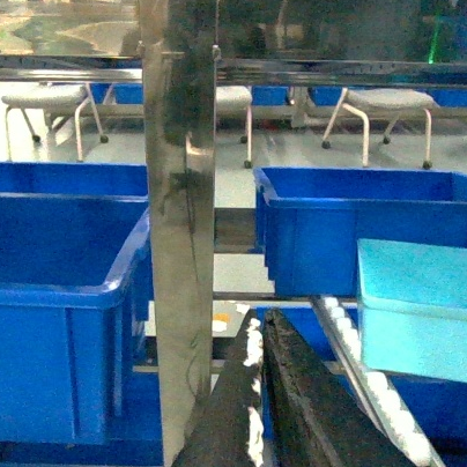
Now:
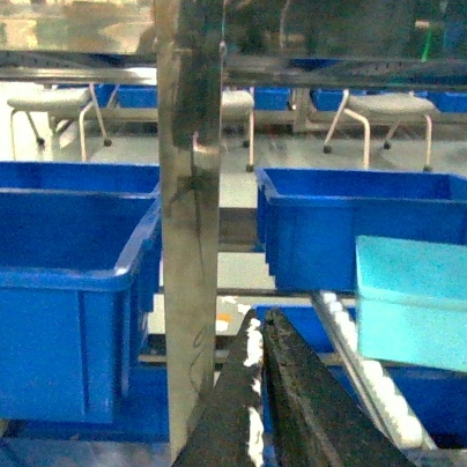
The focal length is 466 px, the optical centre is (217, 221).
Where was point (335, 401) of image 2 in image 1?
on the gripper
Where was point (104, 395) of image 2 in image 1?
[96, 417]
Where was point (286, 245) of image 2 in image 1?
[285, 248]
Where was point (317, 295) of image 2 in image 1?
[318, 300]
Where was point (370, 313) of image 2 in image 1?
[374, 323]
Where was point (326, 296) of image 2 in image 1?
[327, 301]
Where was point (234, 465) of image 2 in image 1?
on the gripper
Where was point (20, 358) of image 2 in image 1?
[6, 379]
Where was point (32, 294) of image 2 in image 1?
[17, 312]
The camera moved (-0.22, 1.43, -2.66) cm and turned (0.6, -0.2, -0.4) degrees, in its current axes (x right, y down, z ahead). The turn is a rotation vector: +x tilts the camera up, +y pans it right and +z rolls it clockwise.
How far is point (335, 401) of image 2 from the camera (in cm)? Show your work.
In image 1: it moves with the camera, so can't triangulate
Depth by eye ~ 7.1 cm
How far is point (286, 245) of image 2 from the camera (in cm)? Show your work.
In image 1: (285, 248)
Lens distortion: small
Corrected for the turn = (285, 248) rotated by (-0.6, 0.2, 0.4) degrees = (287, 253)
Shift in y = 253 - 245 = 8 px, too small to triangulate
Depth by eye ~ 82.4 cm
